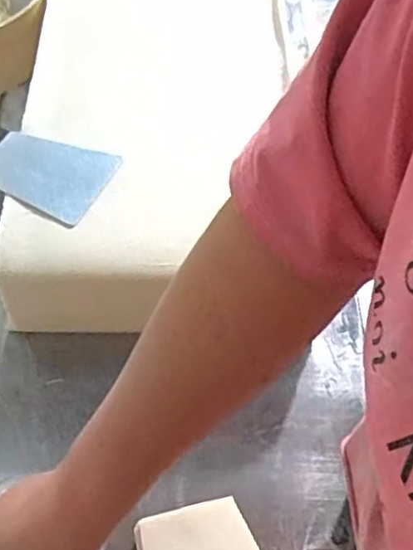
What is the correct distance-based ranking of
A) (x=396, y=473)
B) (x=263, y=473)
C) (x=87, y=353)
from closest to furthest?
(x=396, y=473)
(x=263, y=473)
(x=87, y=353)

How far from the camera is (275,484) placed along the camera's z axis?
0.473 metres

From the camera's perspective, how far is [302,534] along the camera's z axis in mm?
451

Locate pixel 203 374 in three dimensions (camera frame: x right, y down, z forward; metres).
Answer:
(-0.002, 0.052, 0.331)

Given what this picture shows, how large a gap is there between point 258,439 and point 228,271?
0.212 meters

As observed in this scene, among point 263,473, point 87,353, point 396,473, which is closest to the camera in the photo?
point 396,473

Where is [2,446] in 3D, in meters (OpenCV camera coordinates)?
(-0.155, 0.131, 0.471)

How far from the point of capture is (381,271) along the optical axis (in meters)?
0.247

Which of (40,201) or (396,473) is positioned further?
(40,201)

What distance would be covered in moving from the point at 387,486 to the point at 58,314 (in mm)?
339

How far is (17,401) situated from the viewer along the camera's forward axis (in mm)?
497

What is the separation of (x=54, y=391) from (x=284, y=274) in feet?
0.877

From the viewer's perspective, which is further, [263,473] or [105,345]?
[105,345]

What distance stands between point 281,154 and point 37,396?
30.2 cm

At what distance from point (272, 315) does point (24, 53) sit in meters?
0.549

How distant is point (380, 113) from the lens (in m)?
0.269

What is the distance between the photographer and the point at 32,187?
52.4 centimetres

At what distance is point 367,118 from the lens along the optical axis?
0.273 metres

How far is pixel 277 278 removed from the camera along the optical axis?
315 mm

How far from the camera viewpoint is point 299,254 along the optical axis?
0.308 metres

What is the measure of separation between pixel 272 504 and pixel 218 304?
20.9cm

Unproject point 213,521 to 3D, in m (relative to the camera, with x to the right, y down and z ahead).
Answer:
(0.004, 0.160, 0.412)
